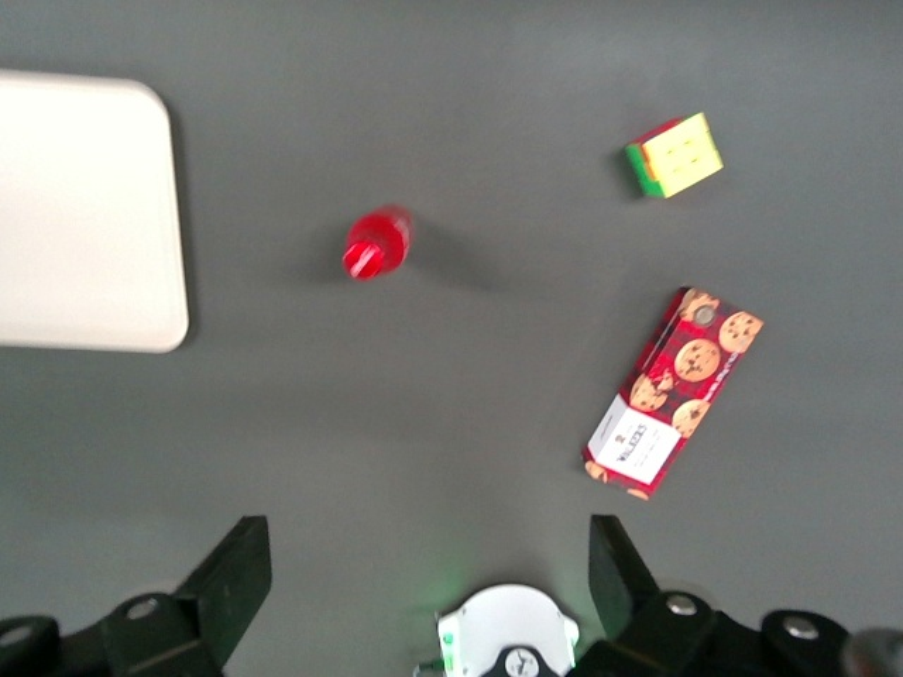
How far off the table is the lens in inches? 22.6
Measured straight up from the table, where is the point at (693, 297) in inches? 1.3
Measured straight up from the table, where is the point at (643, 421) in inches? 1.5
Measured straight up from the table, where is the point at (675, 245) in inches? 0.0
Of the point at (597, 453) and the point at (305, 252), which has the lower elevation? point at (305, 252)
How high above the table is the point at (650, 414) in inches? 1.5
